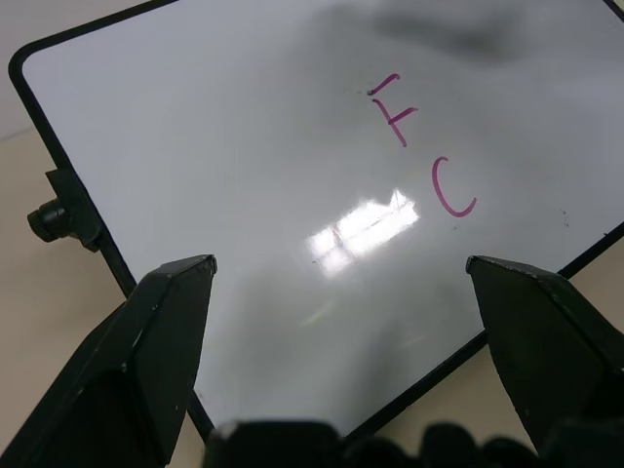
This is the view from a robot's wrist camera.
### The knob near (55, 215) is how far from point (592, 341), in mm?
158

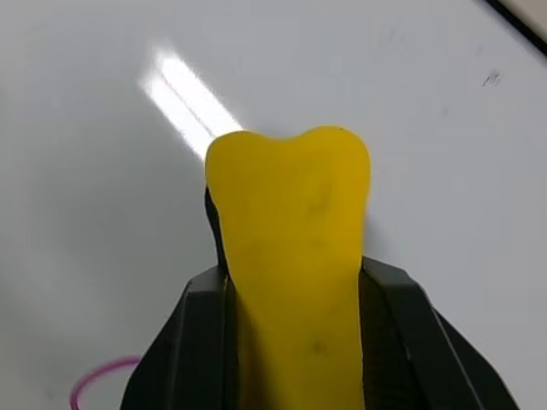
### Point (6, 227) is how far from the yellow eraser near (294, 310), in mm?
91

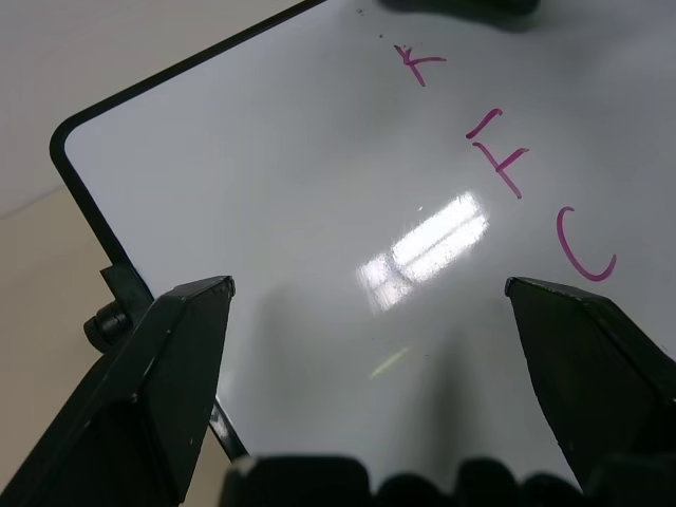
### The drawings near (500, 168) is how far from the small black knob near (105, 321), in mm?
142

